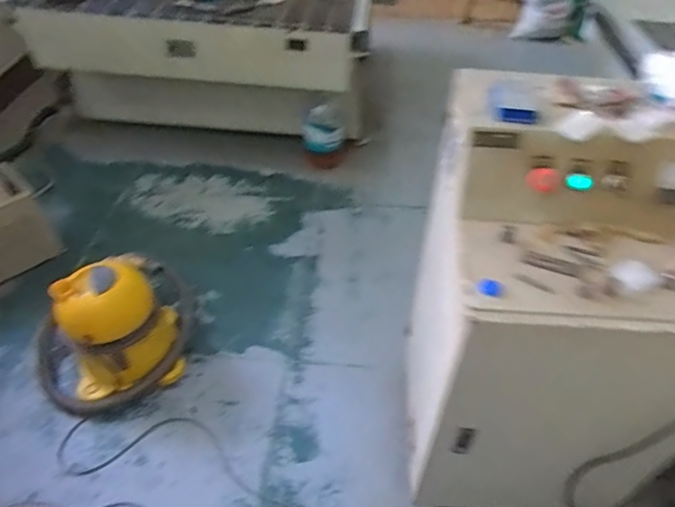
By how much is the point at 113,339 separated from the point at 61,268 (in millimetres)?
808

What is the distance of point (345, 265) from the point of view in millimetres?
2163

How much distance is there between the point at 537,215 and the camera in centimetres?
87.5

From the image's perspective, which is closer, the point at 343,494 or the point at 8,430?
the point at 343,494

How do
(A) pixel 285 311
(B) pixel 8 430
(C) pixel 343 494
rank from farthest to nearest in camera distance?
(A) pixel 285 311, (B) pixel 8 430, (C) pixel 343 494

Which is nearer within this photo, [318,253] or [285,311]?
[285,311]

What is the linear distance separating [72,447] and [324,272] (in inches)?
42.77

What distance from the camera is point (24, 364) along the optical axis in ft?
5.798

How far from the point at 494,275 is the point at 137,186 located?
7.003 ft

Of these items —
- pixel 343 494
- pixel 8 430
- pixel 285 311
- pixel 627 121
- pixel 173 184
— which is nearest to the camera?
pixel 627 121

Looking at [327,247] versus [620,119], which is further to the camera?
[327,247]

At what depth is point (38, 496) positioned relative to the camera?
4.773 ft

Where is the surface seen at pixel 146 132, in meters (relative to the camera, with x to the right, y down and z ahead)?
(-0.989, -0.628, 2.619)

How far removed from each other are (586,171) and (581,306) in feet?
0.852

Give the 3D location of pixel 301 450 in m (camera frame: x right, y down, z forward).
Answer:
(-0.110, 0.617, 1.534)

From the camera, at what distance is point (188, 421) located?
1621mm

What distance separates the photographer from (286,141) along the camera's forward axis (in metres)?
2.634

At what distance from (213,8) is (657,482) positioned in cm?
237.6

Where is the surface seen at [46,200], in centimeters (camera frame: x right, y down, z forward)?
(-130.9, -23.9, 229.8)

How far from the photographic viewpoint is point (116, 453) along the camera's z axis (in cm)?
154.7

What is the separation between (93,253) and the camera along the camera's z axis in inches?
87.16

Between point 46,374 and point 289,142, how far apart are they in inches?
60.89

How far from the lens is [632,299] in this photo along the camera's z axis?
750mm
